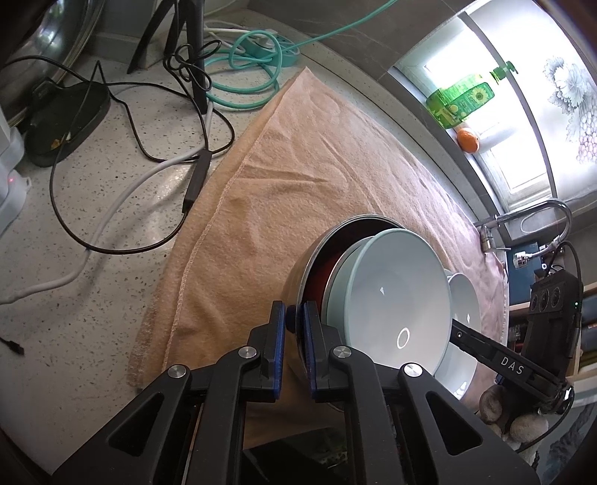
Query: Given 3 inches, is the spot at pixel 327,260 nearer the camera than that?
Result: No
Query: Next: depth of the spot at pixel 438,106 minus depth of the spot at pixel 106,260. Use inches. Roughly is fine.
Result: Roughly 9 inches farther from the camera.
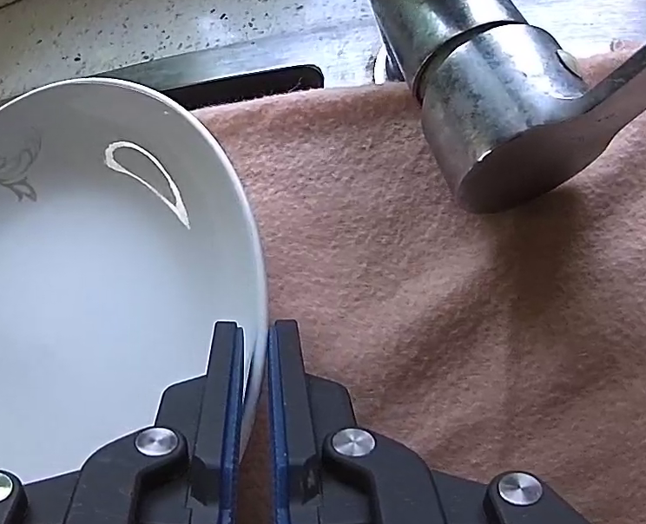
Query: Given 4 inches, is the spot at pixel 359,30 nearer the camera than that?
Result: No
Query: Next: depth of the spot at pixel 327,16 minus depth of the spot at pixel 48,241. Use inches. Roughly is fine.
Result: Roughly 2 inches farther from the camera.
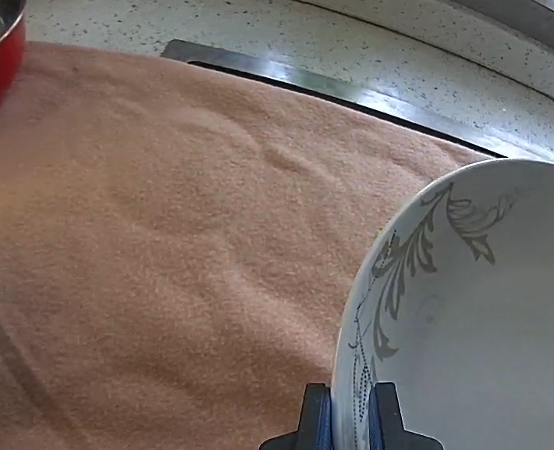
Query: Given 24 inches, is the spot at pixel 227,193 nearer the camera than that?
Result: Yes
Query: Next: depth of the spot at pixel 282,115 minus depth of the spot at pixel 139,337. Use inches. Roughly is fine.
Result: Roughly 3 inches farther from the camera.
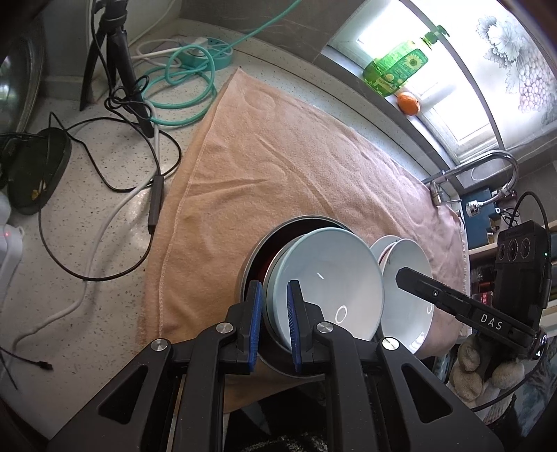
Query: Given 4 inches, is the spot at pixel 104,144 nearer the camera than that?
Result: No
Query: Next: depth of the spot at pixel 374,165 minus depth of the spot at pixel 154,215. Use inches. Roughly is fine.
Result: Roughly 7 inches farther from the camera.
